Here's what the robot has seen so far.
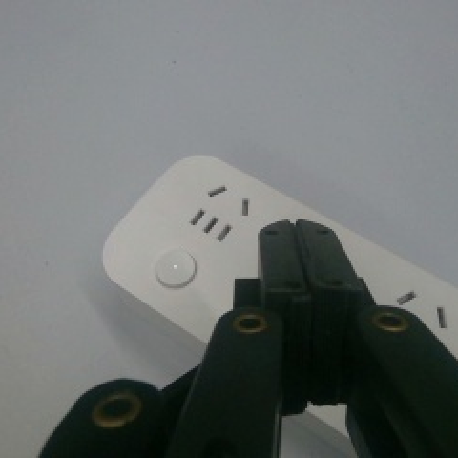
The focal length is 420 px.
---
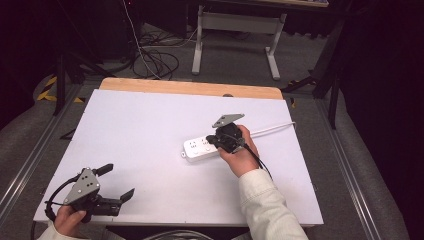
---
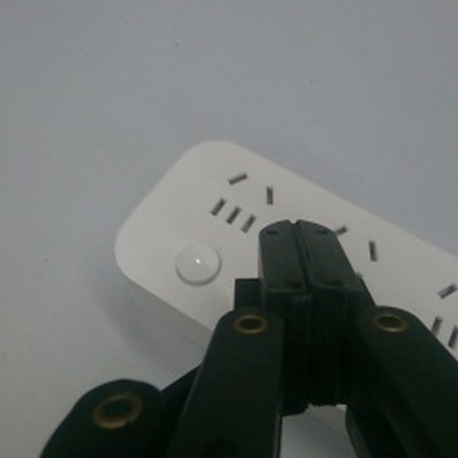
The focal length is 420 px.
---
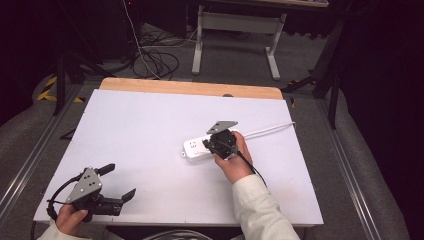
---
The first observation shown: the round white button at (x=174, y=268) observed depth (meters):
0.15
